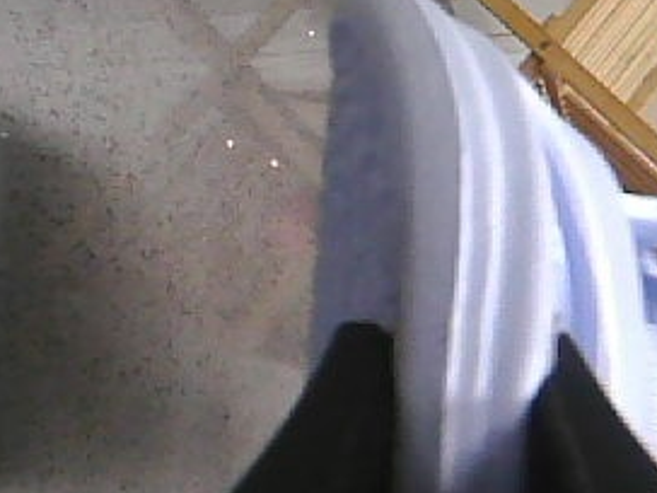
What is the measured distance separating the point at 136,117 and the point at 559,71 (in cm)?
50.4

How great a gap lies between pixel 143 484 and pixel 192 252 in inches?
3.99

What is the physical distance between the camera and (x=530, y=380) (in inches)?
3.98

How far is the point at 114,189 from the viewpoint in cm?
45.9

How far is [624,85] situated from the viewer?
1228 mm

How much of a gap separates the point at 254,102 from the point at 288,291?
0.364 feet

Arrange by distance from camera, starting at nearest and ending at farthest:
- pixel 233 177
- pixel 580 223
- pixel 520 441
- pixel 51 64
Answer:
pixel 520 441 → pixel 580 223 → pixel 51 64 → pixel 233 177

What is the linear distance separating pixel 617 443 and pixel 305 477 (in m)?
0.024

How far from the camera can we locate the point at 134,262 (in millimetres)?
475

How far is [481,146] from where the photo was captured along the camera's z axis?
0.112m

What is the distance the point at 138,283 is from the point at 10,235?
9.8 cm

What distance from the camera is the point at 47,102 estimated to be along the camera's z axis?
16.11 inches

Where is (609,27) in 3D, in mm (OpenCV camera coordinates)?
(243, -187, 1001)

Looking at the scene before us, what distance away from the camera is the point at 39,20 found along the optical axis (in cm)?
40.4

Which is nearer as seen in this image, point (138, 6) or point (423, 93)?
point (423, 93)

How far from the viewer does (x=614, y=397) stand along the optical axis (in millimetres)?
139

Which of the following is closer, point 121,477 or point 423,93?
point 423,93

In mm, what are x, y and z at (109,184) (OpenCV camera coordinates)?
(-80, -23, 454)

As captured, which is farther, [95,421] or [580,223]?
[95,421]

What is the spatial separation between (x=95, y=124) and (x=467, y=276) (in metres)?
0.356

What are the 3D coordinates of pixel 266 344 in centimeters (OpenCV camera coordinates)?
(-3.1, 5.0, 63.8)

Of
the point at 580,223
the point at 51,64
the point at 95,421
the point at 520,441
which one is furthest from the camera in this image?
the point at 95,421

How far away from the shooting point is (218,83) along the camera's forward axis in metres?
0.573
